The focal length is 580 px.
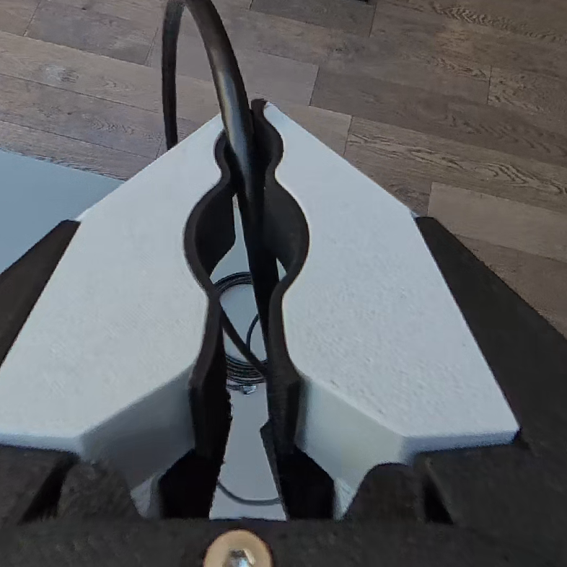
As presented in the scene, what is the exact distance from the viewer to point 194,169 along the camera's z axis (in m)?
0.105

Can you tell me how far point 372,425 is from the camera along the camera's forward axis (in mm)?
71

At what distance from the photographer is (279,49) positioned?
1958 mm

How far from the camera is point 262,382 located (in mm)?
1025
